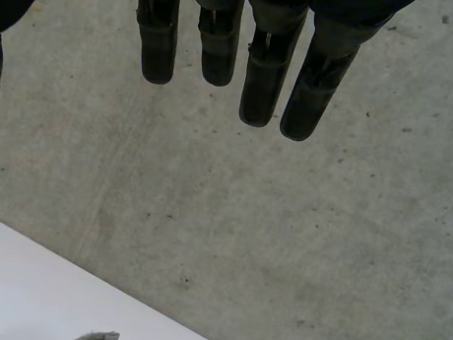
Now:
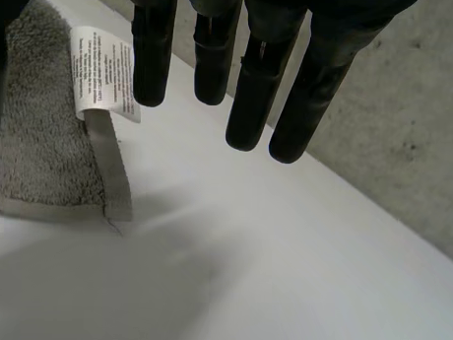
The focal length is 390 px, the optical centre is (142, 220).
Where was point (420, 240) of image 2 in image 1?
out of view
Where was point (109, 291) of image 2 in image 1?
out of view
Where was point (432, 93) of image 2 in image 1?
[187, 245]
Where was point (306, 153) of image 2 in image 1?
[122, 293]
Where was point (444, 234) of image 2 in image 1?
[220, 334]
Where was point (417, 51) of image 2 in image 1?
[171, 221]
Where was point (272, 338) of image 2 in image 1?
out of view
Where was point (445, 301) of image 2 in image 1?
out of view
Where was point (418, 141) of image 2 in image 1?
[188, 276]
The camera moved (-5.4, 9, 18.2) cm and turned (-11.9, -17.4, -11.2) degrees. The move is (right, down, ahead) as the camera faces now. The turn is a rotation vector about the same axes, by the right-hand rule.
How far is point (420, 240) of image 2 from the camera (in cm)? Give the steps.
Match in image 1: out of view, so can't triangulate
Depth ≈ 47.0 cm
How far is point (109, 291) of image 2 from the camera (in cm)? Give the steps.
Match in image 1: out of view, so can't triangulate
Depth ≈ 18.5 cm
